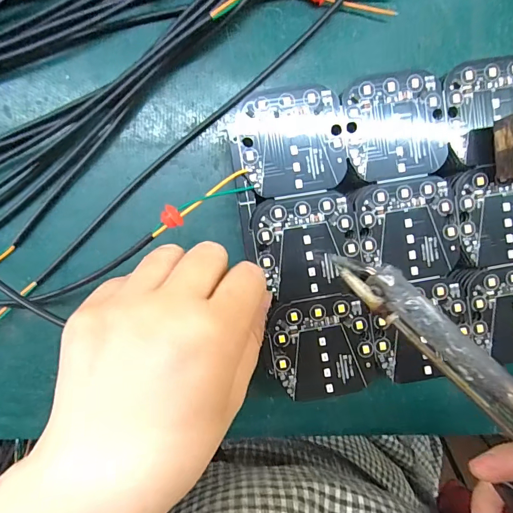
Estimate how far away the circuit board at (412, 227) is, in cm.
20.6
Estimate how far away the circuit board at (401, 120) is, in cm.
20.1
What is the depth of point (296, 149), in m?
0.198
